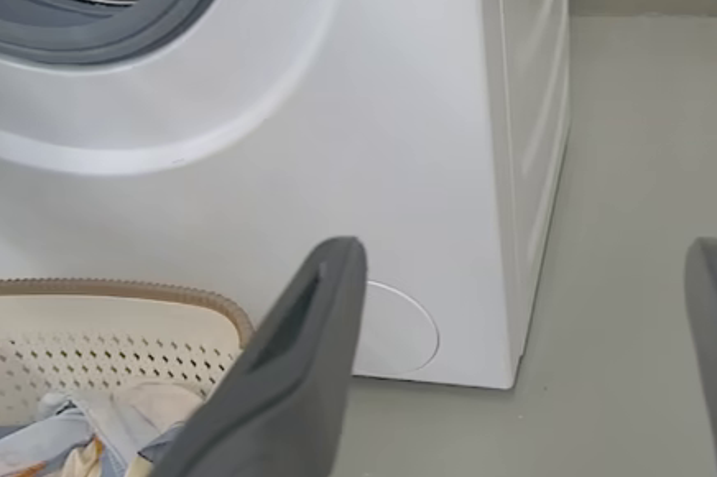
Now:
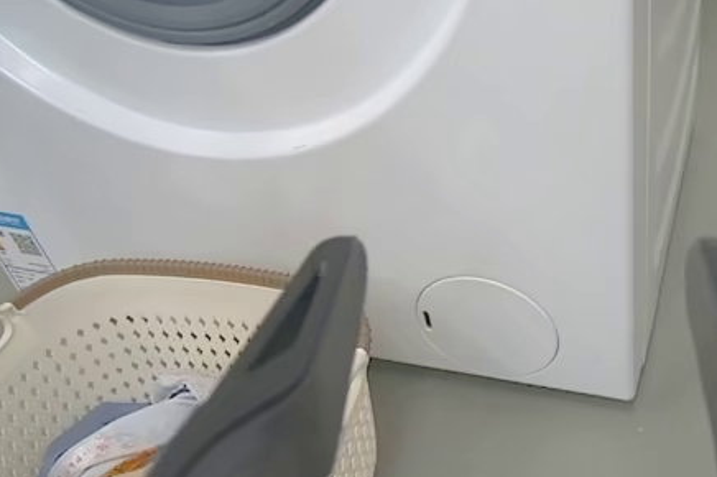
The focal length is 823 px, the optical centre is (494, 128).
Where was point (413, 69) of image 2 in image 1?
[284, 84]
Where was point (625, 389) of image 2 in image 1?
[504, 378]
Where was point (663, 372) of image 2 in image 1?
[545, 361]
